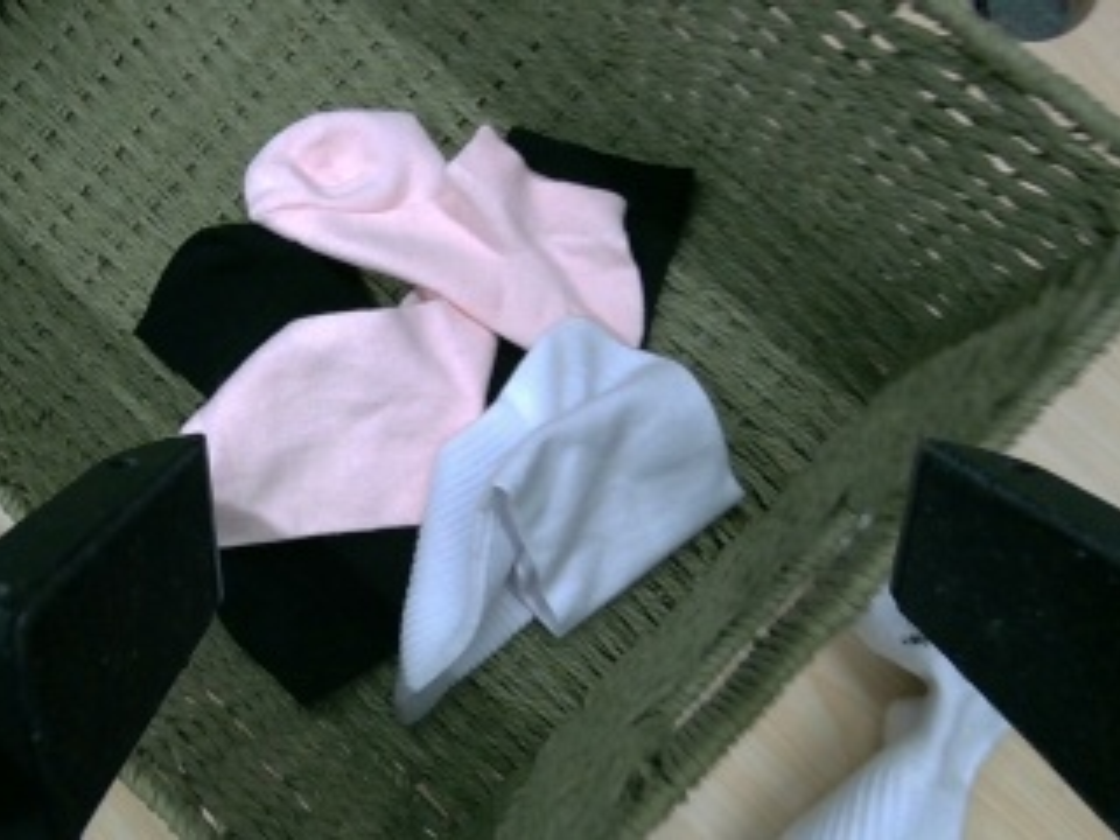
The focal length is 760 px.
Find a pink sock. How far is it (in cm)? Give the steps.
Location: (491, 236)
Edges: (280, 133), (642, 301)
Size in the image = sqrt((642 - 280)**2 + (301 - 133)**2) = 399 px
Real size ~ 15.2 cm
Distance = focal length * real size / size in the image = 760 * 15.2 / 399 = 29.0 cm
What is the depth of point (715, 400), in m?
0.28
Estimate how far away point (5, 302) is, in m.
0.31
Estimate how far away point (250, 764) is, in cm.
21.1
